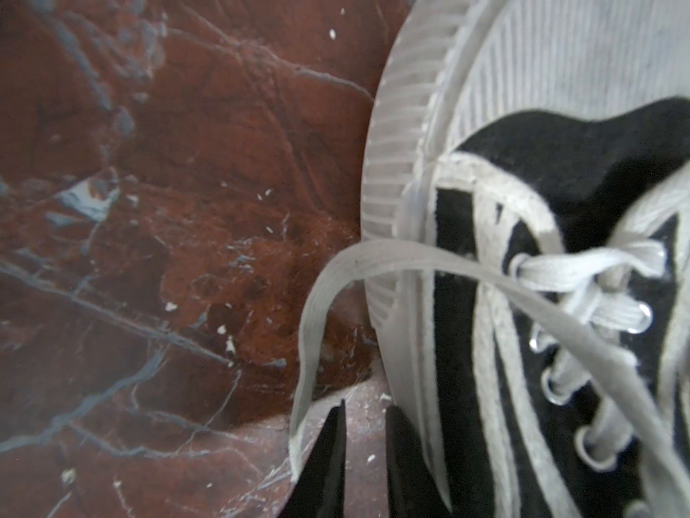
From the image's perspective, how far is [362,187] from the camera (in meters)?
0.085

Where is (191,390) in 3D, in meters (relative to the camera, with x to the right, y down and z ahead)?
(-0.049, 0.039, 0.097)

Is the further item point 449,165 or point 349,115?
point 349,115

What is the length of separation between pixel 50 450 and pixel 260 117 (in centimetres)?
11.0

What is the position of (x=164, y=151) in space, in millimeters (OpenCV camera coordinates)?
(-48, -27, 82)

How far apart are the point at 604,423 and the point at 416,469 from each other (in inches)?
1.82

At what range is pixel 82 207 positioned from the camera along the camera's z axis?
0.081m

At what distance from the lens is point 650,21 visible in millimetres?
60

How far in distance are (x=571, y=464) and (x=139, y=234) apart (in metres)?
0.123

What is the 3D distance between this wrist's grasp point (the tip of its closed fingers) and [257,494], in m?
0.052

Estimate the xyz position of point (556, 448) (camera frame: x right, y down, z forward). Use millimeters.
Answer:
(50, 42, 66)

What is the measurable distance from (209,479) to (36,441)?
0.050 metres

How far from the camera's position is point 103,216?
83 millimetres

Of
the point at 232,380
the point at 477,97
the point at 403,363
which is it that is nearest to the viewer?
the point at 477,97

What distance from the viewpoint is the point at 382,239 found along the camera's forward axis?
70mm

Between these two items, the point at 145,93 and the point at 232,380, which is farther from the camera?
the point at 232,380

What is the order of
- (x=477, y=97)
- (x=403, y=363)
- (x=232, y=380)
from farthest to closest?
1. (x=232, y=380)
2. (x=403, y=363)
3. (x=477, y=97)

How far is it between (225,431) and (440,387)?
7.7cm

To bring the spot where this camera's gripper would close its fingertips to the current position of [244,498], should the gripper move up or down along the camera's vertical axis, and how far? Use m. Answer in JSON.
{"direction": "down", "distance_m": 0.031}

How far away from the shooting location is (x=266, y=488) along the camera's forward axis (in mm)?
111

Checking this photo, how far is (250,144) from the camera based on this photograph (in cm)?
8.6

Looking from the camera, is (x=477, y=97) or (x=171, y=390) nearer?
(x=477, y=97)

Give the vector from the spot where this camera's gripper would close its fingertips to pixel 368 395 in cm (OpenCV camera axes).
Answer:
(0.3, -0.2, 1.8)

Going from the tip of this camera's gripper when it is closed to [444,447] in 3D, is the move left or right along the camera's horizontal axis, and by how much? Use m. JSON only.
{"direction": "right", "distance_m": 0.018}

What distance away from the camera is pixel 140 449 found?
0.322 feet

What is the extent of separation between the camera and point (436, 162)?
61 millimetres
